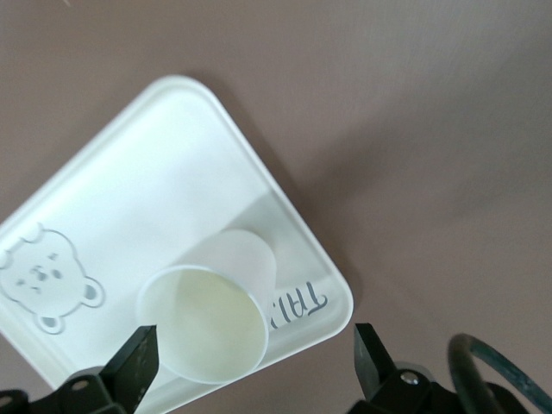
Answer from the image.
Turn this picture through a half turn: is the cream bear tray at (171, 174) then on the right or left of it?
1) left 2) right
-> 2)
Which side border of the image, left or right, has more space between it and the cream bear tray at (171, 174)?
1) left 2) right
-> 2)
